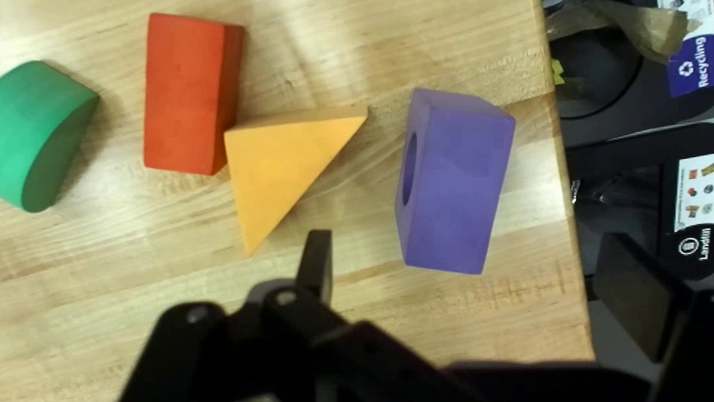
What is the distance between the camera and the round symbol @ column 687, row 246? 80.3 centimeters
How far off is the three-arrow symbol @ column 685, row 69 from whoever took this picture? 71.1 centimeters
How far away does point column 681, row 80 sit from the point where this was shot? 71.7 centimeters
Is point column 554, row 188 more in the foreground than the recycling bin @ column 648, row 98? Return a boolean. true
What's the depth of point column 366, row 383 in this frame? 8.2 centimeters
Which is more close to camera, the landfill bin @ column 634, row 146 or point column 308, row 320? point column 308, row 320
